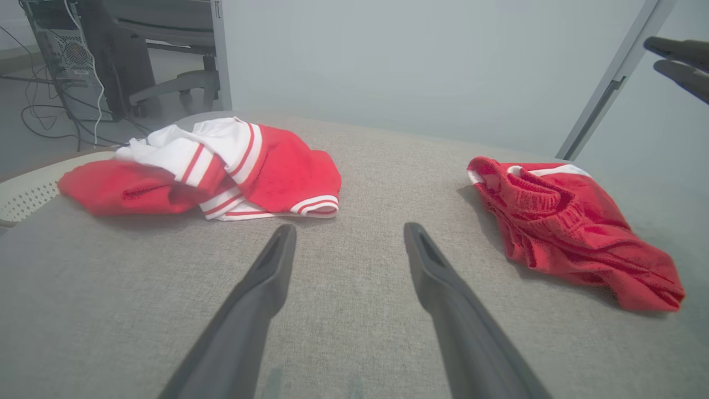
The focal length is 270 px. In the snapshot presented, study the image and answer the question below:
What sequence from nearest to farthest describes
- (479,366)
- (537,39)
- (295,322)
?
(479,366), (295,322), (537,39)

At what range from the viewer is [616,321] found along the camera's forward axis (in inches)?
8.14

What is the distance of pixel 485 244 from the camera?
9.90 inches

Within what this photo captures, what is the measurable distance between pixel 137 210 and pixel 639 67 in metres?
1.038

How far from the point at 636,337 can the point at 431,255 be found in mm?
245

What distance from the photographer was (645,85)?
25.92 inches

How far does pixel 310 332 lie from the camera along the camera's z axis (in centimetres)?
17.7

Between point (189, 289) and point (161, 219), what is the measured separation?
8.1 cm

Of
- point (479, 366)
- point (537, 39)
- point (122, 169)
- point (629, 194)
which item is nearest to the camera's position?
point (479, 366)

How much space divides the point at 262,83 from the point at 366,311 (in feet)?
2.192

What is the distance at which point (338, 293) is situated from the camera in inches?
7.84

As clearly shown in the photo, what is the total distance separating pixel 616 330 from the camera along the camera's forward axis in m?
0.202

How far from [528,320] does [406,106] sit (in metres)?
0.605

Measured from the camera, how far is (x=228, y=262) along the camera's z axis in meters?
0.209

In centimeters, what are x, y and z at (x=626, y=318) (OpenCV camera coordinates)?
(22.3, 10.2, 21.0)

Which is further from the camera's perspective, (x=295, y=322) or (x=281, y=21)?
(x=281, y=21)

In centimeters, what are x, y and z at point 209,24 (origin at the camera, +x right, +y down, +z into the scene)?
(-48.6, -58.0, 91.6)

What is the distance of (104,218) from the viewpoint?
0.752 ft

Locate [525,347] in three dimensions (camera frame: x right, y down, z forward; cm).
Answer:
(12.1, 10.7, 18.5)

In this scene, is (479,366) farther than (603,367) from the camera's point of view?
No

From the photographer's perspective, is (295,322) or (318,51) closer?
(295,322)

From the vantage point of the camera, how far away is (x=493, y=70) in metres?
0.650

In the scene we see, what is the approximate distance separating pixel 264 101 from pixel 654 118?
1063 mm
